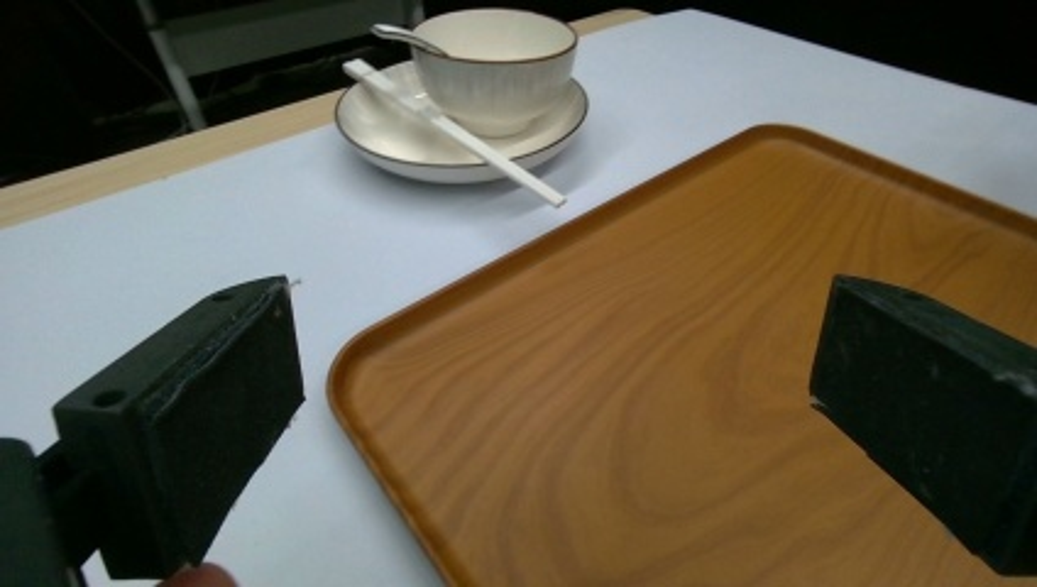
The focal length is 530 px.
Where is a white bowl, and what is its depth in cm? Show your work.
Location: (497, 81)
Endpoints: (419, 73), (571, 73)
Apparent span = 571 - 419 = 152 px
Real span: about 10.1 cm
Depth = focal length * real span / apparent span = 530 * 10.1 / 152 = 35.2 cm
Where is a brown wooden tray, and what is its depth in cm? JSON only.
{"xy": [580, 421], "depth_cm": 22.8}
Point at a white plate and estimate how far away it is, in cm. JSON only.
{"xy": [390, 135], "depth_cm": 39.3}
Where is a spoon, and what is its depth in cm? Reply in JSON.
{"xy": [387, 30], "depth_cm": 32.5}
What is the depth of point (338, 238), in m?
0.316
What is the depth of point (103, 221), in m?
0.325
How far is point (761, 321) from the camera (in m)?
0.271
